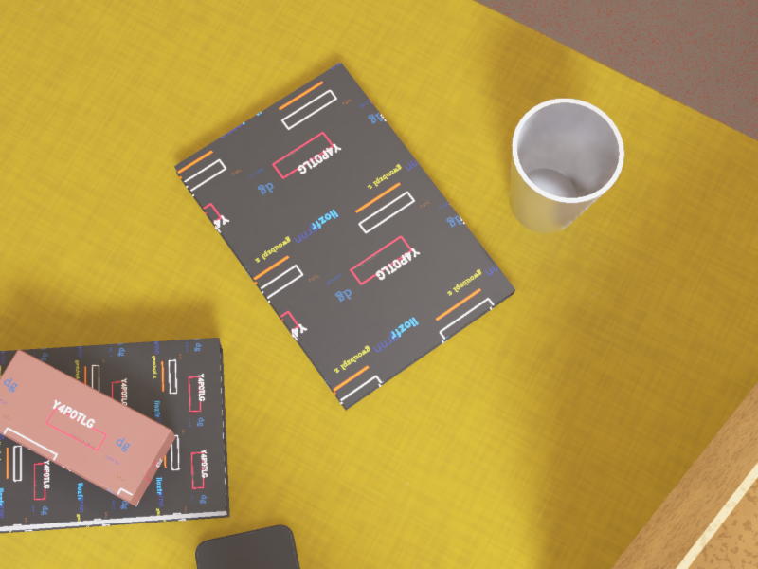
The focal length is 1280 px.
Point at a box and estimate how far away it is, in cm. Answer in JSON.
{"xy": [81, 428], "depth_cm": 83.5}
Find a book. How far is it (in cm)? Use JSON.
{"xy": [344, 234], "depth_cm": 93.8}
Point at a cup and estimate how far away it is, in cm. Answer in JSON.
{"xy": [562, 163], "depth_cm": 95.6}
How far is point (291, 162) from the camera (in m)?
0.952
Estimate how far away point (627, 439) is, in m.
0.915
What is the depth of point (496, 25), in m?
1.006
